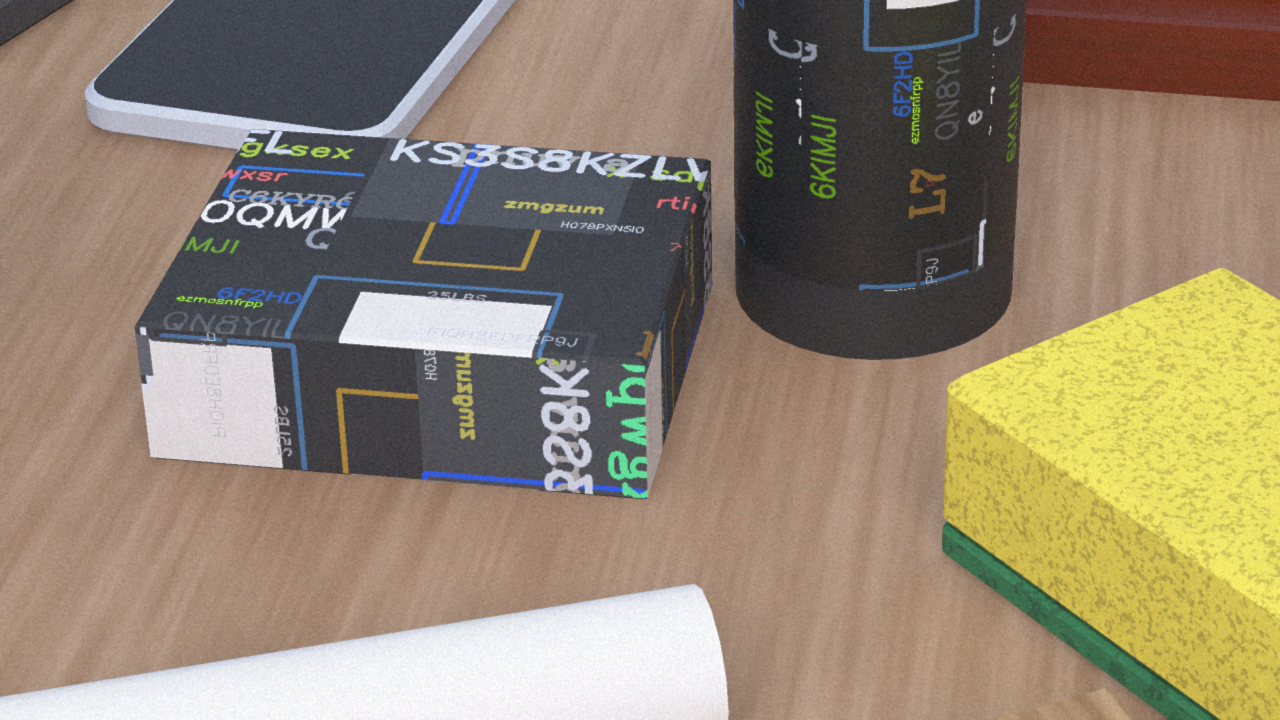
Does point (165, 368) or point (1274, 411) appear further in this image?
point (165, 368)

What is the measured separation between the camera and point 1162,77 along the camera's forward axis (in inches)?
26.49

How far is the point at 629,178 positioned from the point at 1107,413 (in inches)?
4.69

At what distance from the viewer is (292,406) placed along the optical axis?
1.815 ft

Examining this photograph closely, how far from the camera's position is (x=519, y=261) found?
564mm

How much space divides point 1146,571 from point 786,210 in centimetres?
12.0

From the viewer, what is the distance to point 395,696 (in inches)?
18.50

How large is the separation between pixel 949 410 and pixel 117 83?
0.230 metres

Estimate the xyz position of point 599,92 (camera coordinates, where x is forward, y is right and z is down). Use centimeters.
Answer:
(68.0, -0.9, -5.7)

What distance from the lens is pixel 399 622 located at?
0.523m

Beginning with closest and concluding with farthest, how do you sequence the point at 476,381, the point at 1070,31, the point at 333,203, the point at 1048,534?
the point at 1048,534 < the point at 476,381 < the point at 333,203 < the point at 1070,31

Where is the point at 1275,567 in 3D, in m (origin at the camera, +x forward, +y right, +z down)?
(0.472, 0.094, 0.031)

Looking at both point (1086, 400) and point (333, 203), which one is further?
point (333, 203)

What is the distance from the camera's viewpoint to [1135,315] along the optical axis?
20.98 inches

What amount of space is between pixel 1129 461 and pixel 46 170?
0.856 feet

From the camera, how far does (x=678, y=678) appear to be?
18.80 inches

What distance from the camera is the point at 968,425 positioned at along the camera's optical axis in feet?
1.693
